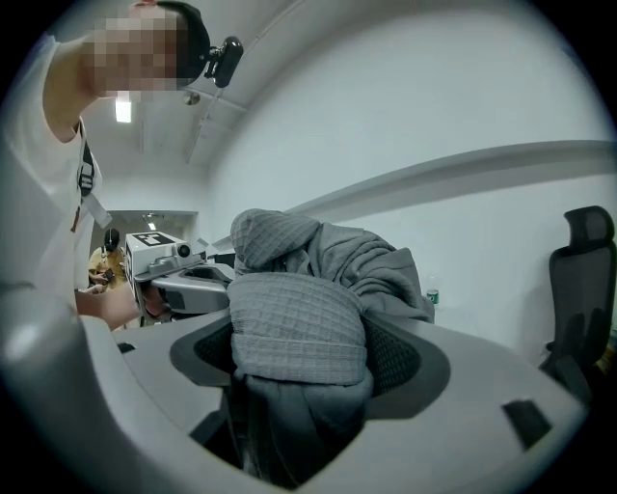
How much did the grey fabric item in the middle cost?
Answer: I can't tell its price from the photo.
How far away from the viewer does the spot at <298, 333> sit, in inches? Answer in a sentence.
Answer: The distance between the lens and the spot at <298, 333> is 2.3 in.
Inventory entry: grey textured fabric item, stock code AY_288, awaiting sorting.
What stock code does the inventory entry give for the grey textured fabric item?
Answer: The stock code given is AY_288.
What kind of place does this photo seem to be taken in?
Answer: It seems to be taken indoors, in a room with plain white walls.
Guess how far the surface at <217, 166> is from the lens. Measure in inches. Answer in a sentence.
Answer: The surface at <217, 166> lies at roughly 84.5 in from the camera.
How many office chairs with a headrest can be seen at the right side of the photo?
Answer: There is one black office chair at the right side.
